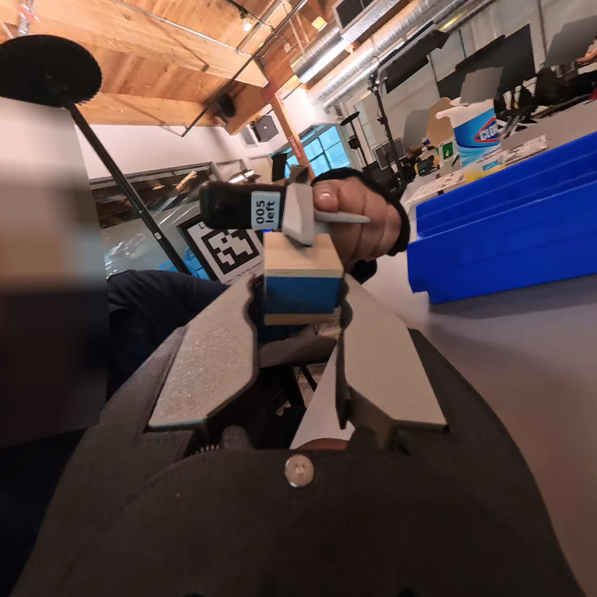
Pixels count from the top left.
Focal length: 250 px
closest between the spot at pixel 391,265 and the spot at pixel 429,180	The spot at pixel 391,265
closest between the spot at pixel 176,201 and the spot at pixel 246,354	The spot at pixel 246,354
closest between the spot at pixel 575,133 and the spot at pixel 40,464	The spot at pixel 40,464
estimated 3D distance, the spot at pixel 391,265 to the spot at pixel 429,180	102.5 centimeters
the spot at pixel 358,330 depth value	9.2 centimeters
